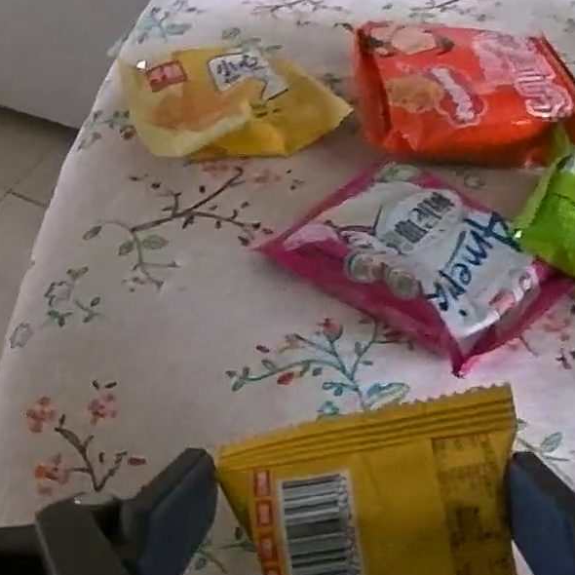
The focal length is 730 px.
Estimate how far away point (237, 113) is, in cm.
25.2
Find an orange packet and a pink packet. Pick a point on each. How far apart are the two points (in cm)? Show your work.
Orange packet: pixel (469, 95), depth ≈ 26.0 cm
Pink packet: pixel (419, 260), depth ≈ 22.3 cm
Gap across the image ≈ 6.7 cm
Depth gap = 26.0 - 22.3 = 3.7 cm
Straight-line distance = √(gap across the image² + depth gap²) = √(6.7² + 3.7²) = 7.7 cm
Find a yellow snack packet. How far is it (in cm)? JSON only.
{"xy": [386, 536], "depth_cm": 12.3}
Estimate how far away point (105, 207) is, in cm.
23.7
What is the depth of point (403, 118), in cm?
25.4
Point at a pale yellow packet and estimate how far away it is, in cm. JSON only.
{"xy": [226, 104], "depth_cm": 25.6}
